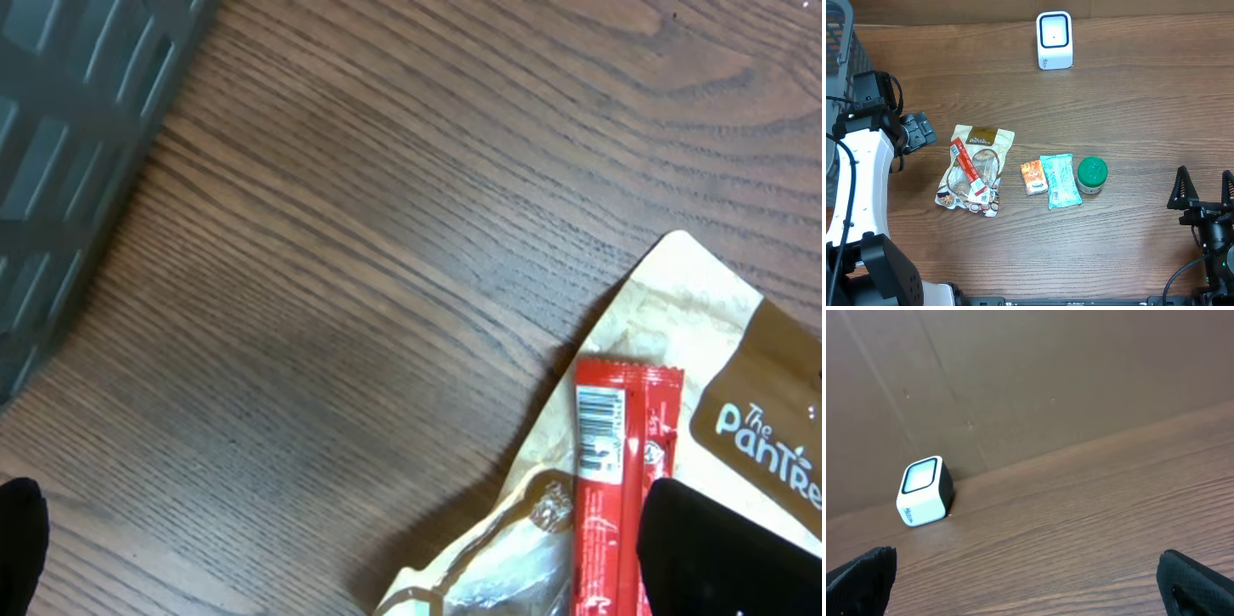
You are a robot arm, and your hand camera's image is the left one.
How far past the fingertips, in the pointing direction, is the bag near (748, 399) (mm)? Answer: roughly 96 mm
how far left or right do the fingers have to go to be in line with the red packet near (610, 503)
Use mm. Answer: right: 97 mm
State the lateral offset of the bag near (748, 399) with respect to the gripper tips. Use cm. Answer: right: 15.0 cm
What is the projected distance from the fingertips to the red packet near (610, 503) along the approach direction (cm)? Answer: roughly 7.6 cm
